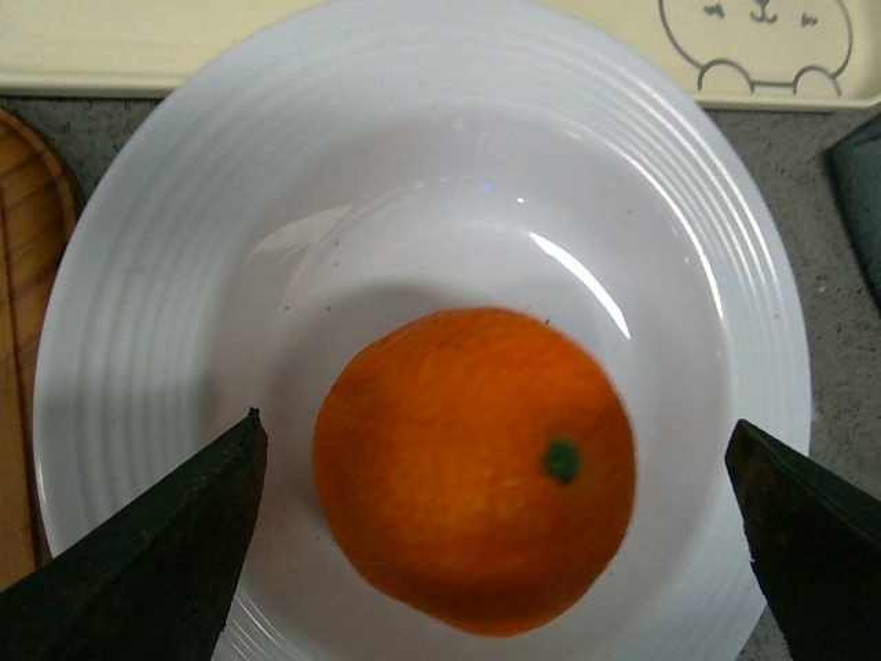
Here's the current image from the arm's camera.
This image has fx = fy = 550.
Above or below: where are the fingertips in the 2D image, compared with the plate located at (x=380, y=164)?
below

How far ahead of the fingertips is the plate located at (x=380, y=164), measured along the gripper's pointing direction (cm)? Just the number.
7.4

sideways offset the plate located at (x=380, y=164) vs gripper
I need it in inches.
left 1.0

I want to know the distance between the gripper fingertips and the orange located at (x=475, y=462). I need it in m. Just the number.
0.009

